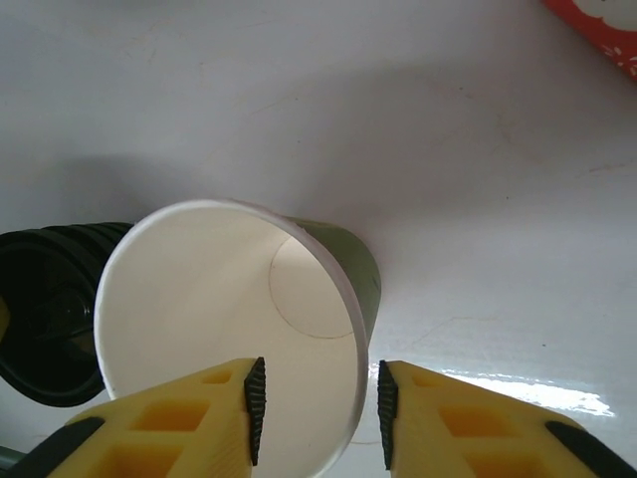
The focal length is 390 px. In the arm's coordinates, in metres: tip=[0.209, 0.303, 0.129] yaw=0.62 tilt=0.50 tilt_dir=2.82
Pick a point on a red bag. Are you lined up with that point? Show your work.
Red bag: pixel (607, 22)
Where the gripper would land: (389, 290)
Error right in the image ≈ 0.081 m
Error up in the image ≈ 0.108 m
Image right, in the arm's axes = (cos(yaw), sin(yaw)) = (cos(0.62), sin(0.62)) = (0.814, 0.581)
Image up, in the arm's axes = (-sin(yaw), cos(yaw)) = (-0.581, 0.814)
Move = error right × image right + error up × image up = 0.081 × (0.814, 0.581) + 0.108 × (-0.581, 0.814) = (0.003, 0.135) m
New position = tip + move = (0.209, 0.303) + (0.003, 0.135) = (0.212, 0.438) m
Distance to move = √(0.003² + 0.135²) = 0.135 m
Lined up (within 0.02 m)? 0.135 ≥ 0.02, so no
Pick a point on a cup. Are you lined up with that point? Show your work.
Cup: pixel (211, 283)
Where the gripper would land: (389, 290)
Error right in the image ≈ -0.070 m
Error up in the image ≈ 0.009 m
Image right, in the arm's axes = (cos(yaw), sin(yaw)) = (cos(0.62), sin(0.62)) = (0.814, 0.581)
Image up, in the arm's axes = (-sin(yaw), cos(yaw)) = (-0.581, 0.814)
Move = error right × image right + error up × image up = -0.070 × (0.814, 0.581) + 0.009 × (-0.581, 0.814) = (-0.062, -0.033) m
New position = tip + move = (0.209, 0.303) + (-0.062, -0.033) = (0.147, 0.270) m
Distance to move = √((-0.062)² + (-0.033)²) = 0.070 m
Lined up (within 0.02 m)? 0.070 ≥ 0.02, so no
